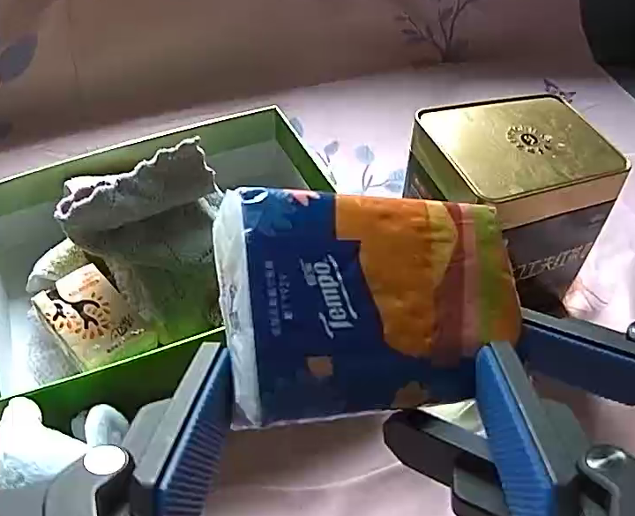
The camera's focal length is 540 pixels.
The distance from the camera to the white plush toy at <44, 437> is 231mm.
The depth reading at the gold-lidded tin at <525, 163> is 297mm.
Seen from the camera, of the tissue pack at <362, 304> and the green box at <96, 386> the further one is the green box.
